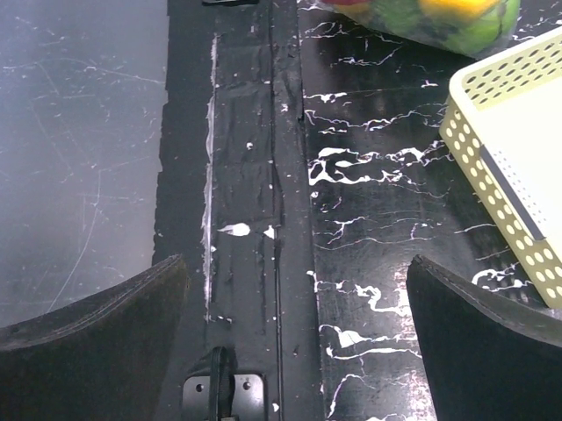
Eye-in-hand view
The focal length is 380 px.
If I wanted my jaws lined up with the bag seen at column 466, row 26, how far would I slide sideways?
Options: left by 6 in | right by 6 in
right by 6 in
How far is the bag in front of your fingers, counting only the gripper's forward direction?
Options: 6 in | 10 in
10 in
